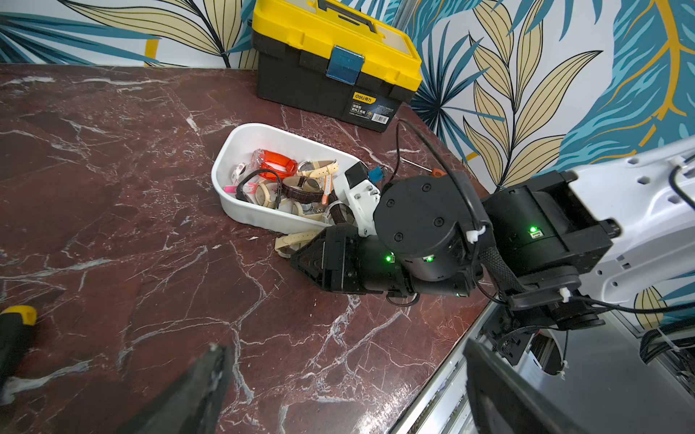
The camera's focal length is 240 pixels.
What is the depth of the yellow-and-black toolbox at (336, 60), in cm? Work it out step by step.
Real size ≈ 34.9 cm
Edge pixels: (252, 36), (419, 84)
Size in pixels = √((419 − 252)² + (84 − 36)²) = 174 px
Distance = focal length × real size ÷ size in pixels = 240 × 34.9 ÷ 174 = 48.1 cm
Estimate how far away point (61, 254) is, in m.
0.274
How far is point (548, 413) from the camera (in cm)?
6.2
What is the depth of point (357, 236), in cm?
26.5
